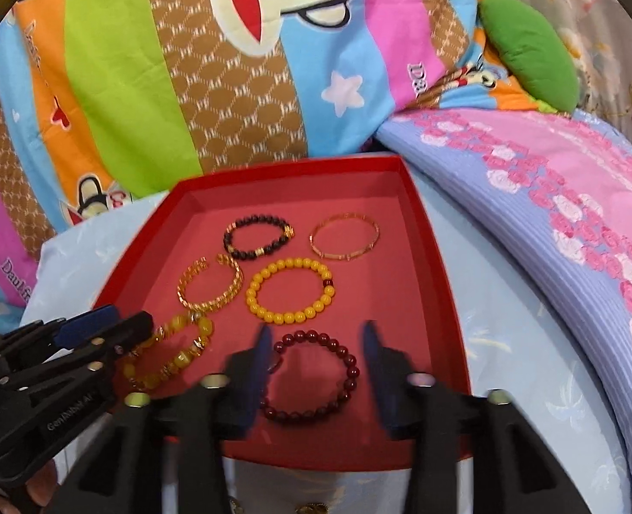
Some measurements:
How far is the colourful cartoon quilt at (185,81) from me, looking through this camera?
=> It's about 9.6 in away.
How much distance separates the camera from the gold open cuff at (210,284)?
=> Around 8.4 in.
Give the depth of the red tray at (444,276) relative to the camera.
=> Maybe 5.1 in.
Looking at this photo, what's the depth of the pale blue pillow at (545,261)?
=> It's about 5.6 in away.
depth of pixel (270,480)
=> The camera is 4.2 in from pixel (270,480).
